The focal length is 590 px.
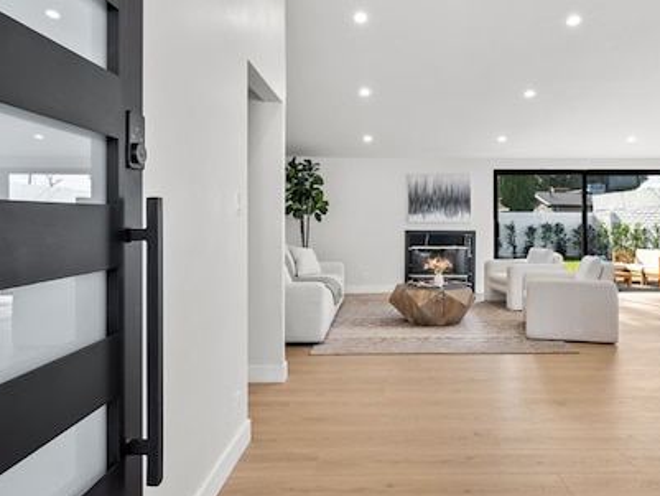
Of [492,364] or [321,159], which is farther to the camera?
[321,159]

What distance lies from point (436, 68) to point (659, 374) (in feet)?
12.5

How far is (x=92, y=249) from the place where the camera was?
1029mm

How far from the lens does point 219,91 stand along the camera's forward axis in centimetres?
247

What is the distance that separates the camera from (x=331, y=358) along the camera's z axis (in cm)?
481

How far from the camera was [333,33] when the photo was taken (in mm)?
5633

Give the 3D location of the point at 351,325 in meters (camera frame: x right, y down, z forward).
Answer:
(0.24, 0.80, 6.20)

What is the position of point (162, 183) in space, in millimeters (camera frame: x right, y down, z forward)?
(-505, -198, 1850)

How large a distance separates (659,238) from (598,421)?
6.93 m

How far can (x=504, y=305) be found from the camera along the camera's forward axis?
25.0ft

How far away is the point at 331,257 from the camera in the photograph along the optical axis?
931 cm

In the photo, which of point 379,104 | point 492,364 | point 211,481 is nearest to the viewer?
point 211,481

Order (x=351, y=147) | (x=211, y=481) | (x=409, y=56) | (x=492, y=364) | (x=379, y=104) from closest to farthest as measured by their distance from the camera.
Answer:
(x=211, y=481) < (x=492, y=364) < (x=409, y=56) < (x=379, y=104) < (x=351, y=147)

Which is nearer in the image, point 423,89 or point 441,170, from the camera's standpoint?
point 423,89

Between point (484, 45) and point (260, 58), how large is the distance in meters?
3.29

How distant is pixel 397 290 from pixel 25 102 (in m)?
5.66

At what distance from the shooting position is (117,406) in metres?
1.12

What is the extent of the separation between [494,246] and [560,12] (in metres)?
4.61

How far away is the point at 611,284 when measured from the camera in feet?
17.1

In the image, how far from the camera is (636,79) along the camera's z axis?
20.5 ft

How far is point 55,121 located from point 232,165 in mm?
1769

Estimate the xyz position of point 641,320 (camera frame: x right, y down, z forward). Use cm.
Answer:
(353, 82, 636)

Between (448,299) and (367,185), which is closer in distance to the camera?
(448,299)
